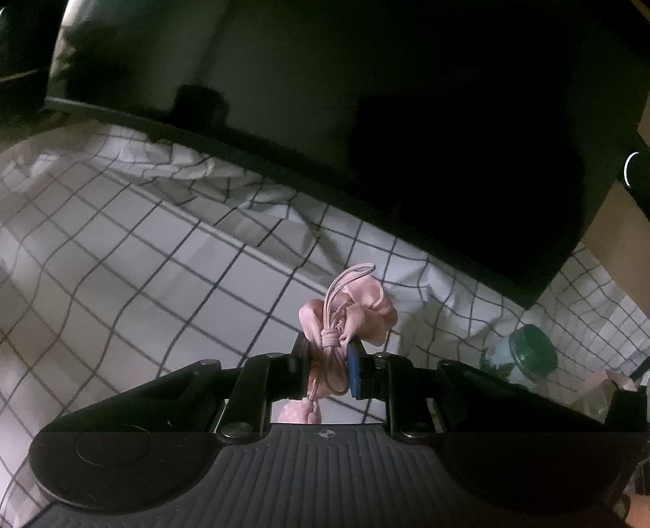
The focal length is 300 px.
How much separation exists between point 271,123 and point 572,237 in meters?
0.324

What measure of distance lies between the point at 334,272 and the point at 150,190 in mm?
214

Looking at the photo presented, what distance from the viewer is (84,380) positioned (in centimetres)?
15.3

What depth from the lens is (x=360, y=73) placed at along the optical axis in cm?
21.2

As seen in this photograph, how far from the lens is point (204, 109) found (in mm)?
262

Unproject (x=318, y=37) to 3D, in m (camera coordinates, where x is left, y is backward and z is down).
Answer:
(0.008, -0.198, -0.192)

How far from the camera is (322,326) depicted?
134 millimetres

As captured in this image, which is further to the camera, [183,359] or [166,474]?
[183,359]

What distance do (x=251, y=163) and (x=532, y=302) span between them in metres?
0.350

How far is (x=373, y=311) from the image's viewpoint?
14.6cm

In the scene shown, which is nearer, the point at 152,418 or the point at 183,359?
the point at 152,418

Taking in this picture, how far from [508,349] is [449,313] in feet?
0.320

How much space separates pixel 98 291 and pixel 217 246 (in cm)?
11.0

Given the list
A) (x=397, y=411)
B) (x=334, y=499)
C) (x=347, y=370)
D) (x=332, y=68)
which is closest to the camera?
(x=334, y=499)

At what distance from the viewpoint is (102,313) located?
181 millimetres

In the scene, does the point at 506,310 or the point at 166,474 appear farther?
the point at 506,310

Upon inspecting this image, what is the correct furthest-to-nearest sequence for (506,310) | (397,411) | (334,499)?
1. (506,310)
2. (397,411)
3. (334,499)

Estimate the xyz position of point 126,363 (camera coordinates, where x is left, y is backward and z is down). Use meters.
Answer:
(0.141, -0.173, 0.066)

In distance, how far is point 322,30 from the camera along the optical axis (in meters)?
0.193

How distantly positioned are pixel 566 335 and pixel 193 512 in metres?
0.607

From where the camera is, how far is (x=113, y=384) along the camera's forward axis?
163 mm

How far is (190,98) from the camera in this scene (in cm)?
25.6

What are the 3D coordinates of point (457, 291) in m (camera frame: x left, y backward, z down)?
(-0.169, -0.373, 0.027)
